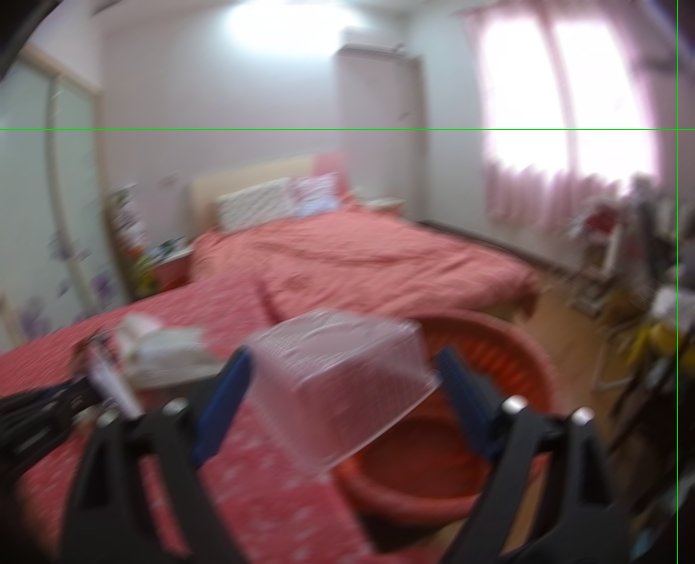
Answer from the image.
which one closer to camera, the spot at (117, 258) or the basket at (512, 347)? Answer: the basket at (512, 347)
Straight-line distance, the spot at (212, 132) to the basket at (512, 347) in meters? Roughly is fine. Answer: 2.6 m
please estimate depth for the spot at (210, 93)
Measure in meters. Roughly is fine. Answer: 1.8 m
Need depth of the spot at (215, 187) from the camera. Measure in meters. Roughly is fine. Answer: 2.1 m
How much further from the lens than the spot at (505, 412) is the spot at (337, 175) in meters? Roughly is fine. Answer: 2.5 m
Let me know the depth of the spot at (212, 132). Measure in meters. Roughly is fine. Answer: 1.9 m
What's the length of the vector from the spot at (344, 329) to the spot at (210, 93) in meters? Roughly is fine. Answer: 2.7 m
